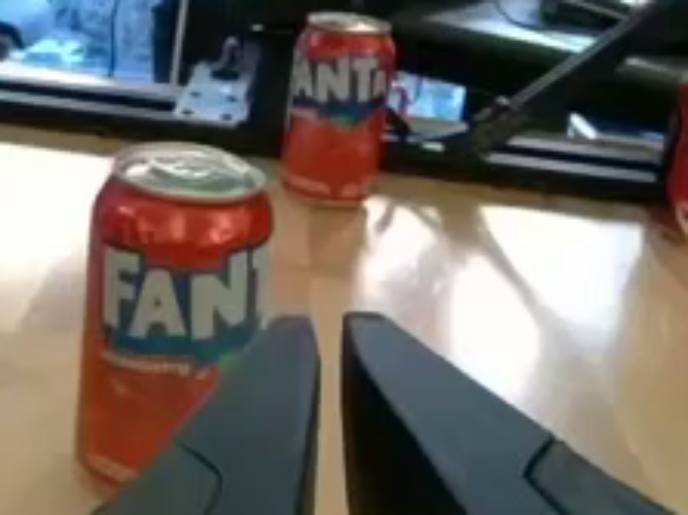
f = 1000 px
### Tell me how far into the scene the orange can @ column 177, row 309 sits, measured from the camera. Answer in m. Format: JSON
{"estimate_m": 0.325}

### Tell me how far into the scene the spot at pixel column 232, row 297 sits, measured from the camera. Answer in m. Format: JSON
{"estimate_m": 0.332}

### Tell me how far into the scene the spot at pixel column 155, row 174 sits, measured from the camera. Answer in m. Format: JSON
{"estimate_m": 0.328}

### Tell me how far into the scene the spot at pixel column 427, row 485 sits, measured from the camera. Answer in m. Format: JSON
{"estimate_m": 0.074}

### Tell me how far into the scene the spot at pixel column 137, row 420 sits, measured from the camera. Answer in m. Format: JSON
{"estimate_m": 0.345}

